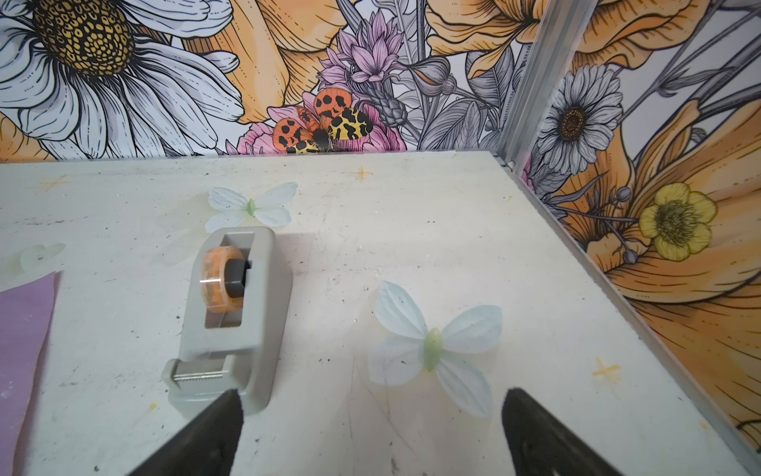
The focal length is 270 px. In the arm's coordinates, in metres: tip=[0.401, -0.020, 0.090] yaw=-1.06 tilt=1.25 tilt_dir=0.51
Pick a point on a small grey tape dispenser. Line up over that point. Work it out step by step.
Small grey tape dispenser: pixel (241, 278)
Spot straight below the gripper: (368, 456)
Error right in the image ≈ -0.084 m
Error up in the image ≈ 0.081 m
Image right, in the arm's axes = (cos(yaw), sin(yaw)) = (cos(-1.06), sin(-1.06)) = (0.489, -0.872)
Image up, in the arm's axes = (-sin(yaw), cos(yaw)) = (0.872, 0.489)
Move = error right × image right + error up × image up = -0.084 × (0.489, -0.872) + 0.081 × (0.872, 0.489) = (0.030, 0.113) m
New position = tip + move = (0.401, -0.020) + (0.030, 0.113) = (0.431, 0.093) m
Distance to move = √(0.030² + 0.113²) = 0.117 m
Already lined up (within 0.02 m)? 0.117 ≥ 0.02, so no
